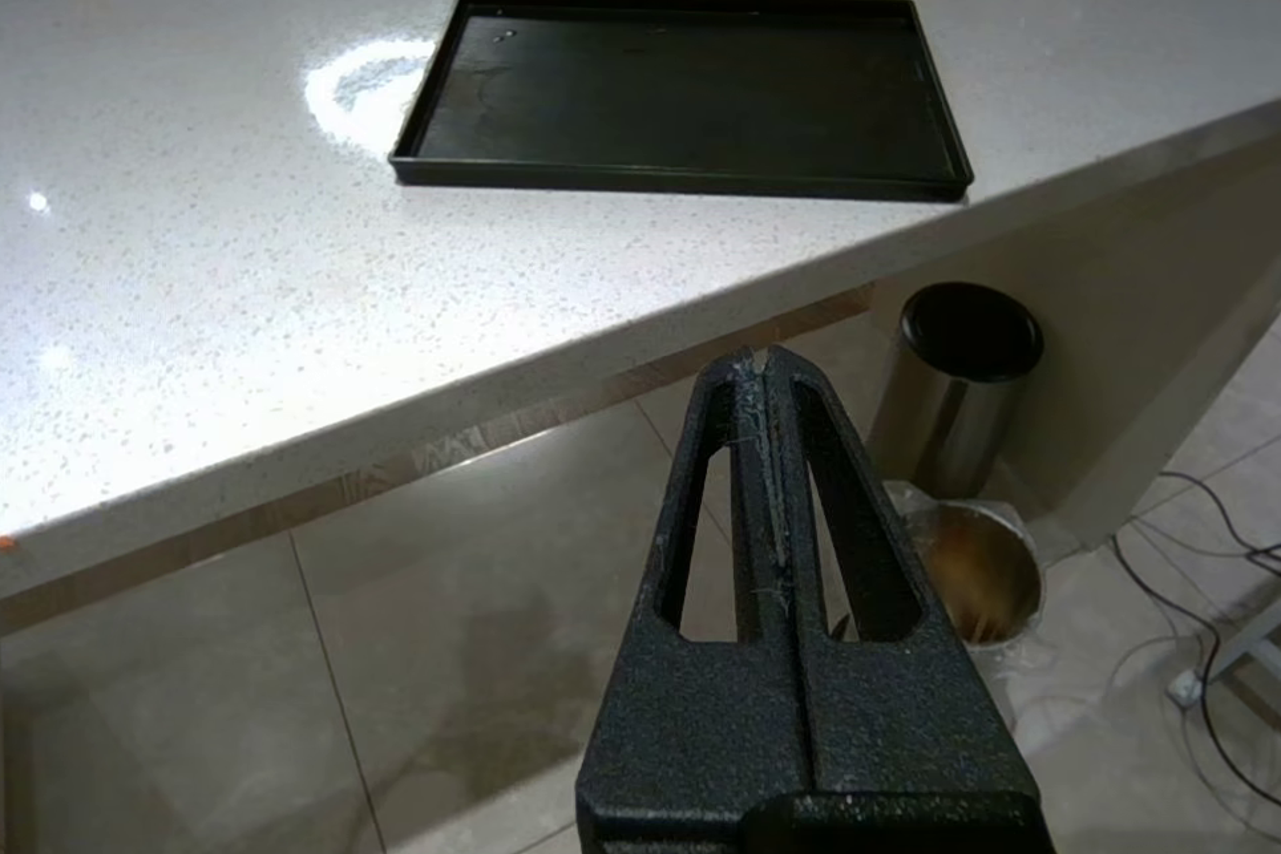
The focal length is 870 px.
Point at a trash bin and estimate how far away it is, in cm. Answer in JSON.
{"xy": [970, 340], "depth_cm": 132.3}
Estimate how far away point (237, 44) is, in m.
0.641
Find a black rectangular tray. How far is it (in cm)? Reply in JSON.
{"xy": [669, 92], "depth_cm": 60.7}
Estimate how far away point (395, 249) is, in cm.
49.2
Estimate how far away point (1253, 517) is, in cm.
143.6
